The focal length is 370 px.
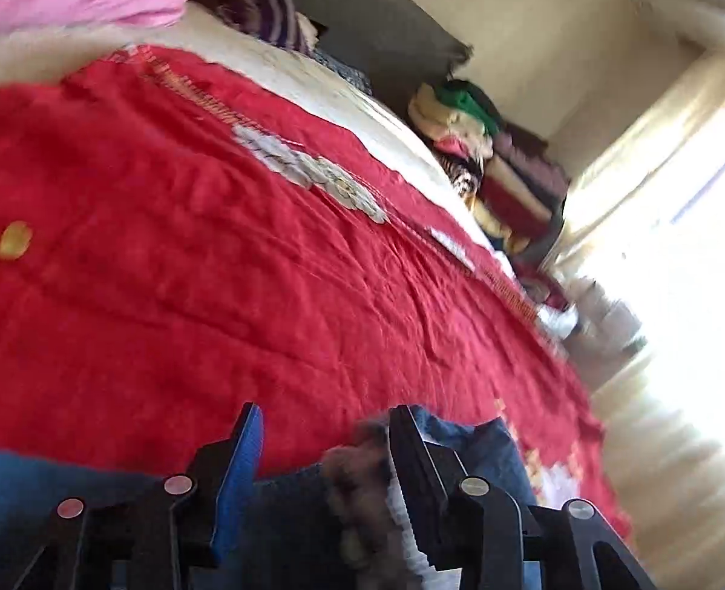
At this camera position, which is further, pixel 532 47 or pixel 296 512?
pixel 532 47

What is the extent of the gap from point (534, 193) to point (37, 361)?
204.0cm

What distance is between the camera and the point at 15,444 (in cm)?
6.7

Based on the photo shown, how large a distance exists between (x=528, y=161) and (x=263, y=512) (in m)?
2.01

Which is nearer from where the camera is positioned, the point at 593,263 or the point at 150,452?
the point at 150,452

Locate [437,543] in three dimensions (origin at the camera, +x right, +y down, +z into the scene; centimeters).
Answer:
(1.7, 5.2, 6.5)

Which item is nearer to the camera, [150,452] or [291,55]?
[150,452]

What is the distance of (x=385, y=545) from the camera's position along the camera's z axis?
10.2cm

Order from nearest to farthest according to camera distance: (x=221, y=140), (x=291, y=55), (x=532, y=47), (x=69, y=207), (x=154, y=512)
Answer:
1. (x=154, y=512)
2. (x=69, y=207)
3. (x=221, y=140)
4. (x=291, y=55)
5. (x=532, y=47)

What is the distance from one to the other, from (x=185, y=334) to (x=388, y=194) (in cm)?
39.9

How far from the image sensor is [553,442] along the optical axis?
1.149 ft

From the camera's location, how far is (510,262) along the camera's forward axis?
5.969 ft

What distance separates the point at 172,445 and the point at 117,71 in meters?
0.32

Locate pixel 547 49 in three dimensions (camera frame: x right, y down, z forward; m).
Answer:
(1.272, -1.650, 1.863)

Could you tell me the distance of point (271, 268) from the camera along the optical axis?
0.20 metres

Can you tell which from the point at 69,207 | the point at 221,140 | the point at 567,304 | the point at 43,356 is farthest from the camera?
the point at 567,304

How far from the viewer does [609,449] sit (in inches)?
50.59

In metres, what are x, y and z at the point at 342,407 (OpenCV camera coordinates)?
(-0.010, 0.055, 0.179)

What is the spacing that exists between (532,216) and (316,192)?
1775 mm

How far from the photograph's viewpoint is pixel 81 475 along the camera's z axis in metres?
0.07

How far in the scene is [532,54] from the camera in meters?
1.89

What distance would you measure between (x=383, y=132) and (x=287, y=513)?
105.2 centimetres

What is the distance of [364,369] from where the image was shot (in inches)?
8.30
